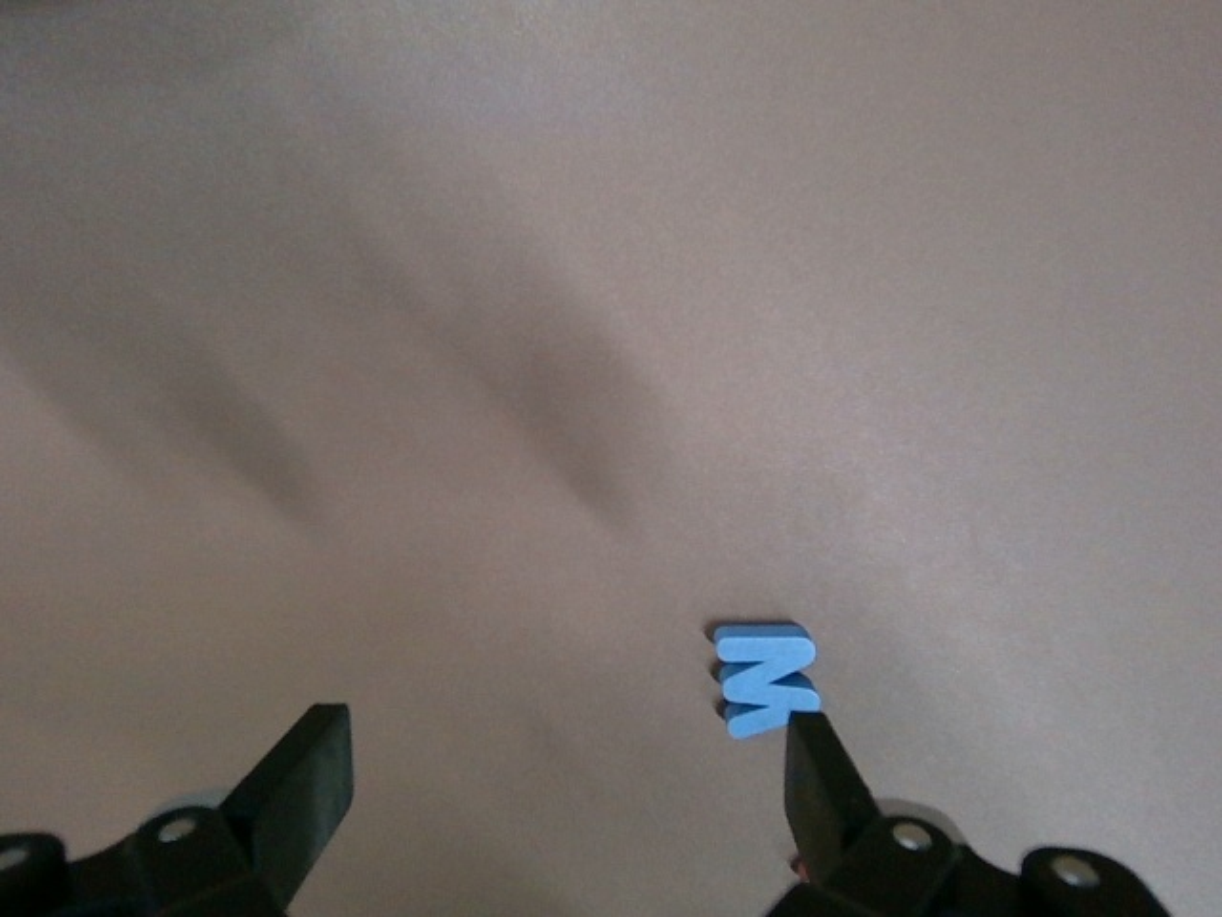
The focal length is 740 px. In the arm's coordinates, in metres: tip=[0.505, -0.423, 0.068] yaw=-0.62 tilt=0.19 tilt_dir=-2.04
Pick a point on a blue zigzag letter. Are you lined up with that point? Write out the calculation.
Blue zigzag letter: pixel (766, 688)
Where the gripper would land: (577, 597)
Gap right in the image ≈ 0.060 m
Gap up in the image ≈ -0.031 m
Image right, in the arm's axes = (cos(yaw), sin(yaw)) = (cos(-0.62), sin(-0.62)) = (0.814, -0.581)
Image up, in the arm's axes = (-sin(yaw), cos(yaw)) = (0.581, 0.814)
Move = gap right × image right + gap up × image up = 0.060 × (0.814, -0.581) + (-0.031) × (0.581, 0.814) = (0.031, -0.060) m
New position = tip + move = (0.505, -0.423) + (0.031, -0.060) = (0.536, -0.483) m
Length of the move = √(0.031² + (-0.060)²) = 0.068 m
Lined up (within 0.02 m)? 0.068 ≥ 0.02, so no
